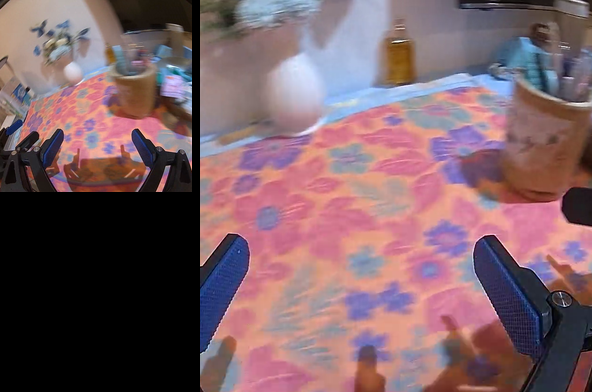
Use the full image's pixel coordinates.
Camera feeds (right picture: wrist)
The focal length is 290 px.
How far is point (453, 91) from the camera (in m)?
0.484
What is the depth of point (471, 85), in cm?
49.4
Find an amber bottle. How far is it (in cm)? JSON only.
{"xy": [400, 51], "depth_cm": 51.6}
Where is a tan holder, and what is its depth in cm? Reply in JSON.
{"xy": [546, 143], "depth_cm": 23.4}
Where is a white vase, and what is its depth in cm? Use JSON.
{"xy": [293, 98], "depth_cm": 38.9}
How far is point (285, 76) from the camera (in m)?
0.378
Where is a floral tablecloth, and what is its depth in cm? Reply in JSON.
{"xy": [342, 199], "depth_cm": 31.5}
